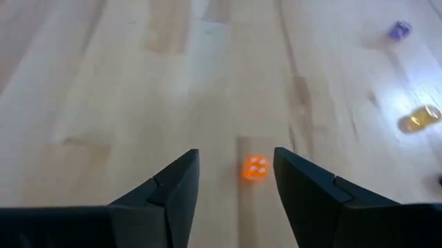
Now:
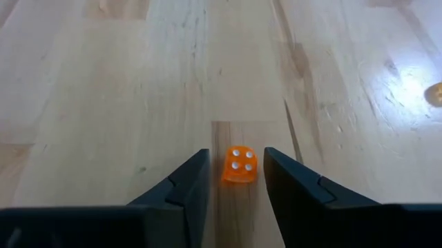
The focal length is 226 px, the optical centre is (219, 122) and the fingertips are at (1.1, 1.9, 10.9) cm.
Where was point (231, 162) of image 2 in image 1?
[249, 167]
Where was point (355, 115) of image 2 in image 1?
[342, 137]
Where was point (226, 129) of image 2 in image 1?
[246, 142]
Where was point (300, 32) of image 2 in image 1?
[304, 68]
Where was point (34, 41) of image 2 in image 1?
[106, 68]
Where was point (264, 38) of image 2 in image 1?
[276, 71]
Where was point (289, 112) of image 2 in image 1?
[292, 132]
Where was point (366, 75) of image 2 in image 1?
[353, 105]
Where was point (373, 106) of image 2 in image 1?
[356, 131]
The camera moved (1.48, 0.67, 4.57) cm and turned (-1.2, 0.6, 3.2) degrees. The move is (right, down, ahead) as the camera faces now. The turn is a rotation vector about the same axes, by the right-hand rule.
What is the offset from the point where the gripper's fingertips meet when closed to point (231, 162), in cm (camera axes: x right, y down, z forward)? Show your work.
Same point in image 1: (249, 167)
Lens distortion: small
Corrected for the turn = (249, 167) rotated by (1.2, -0.6, -3.2) degrees = (249, 160)
Shift in x = 249 - 231 = 18 px
Pixels from centre = 249 - 219 = 30 px
Depth = (focal length * move right - pixels from centre * move ahead) / shift = (226 * 1.48 - 30 * 4.57) / 18 = (334.48 - 137.1) / 18 = 197.38 / 18 = 11.0 cm
Right of the camera = (x - centre x) * depth / focal length = (231 - 219) * 11.0 / 226 = 0.6 cm
Down from the camera = (y - centre y) * depth / focal length = (162 - 122) * 11.0 / 226 = 1.9 cm
Offset = (right, down, depth) - fingertips = (0.6, 1.9, 11.0) - (1.1, 1.9, 10.9) = (-0.5, 0.0, 0.1) cm
Between the fingers? yes
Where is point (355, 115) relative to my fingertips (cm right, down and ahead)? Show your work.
Same point in image 1: (342, 137)
Lens distortion: small
Corrected for the turn = (342, 137) rotated by (1.2, -0.6, -3.2) degrees = (339, 125)
Shift in x = 339 - 355 = -16 px
Pixels from centre = 339 - 219 = 120 px
Depth = (focal length * move right - pixels from centre * move ahead) / shift = (226 * 1.48 - 120 * 4.57) / (-16) = (334.48 - 548.4) / (-16) = -213.92 / (-16) = 13.4 cm
Right of the camera = (x - centre x) * depth / focal length = (355 - 219) * 13.4 / 226 = 8.1 cm
Down from the camera = (y - centre y) * depth / focal length = (115 - 122) * 13.4 / 226 = -0.4 cm
Offset = (right, down, depth) - fingertips = (8.1, -0.4, 13.4) - (1.1, 1.9, 10.9) = (7.0, -2.3, 2.5) cm
Between the fingers? no
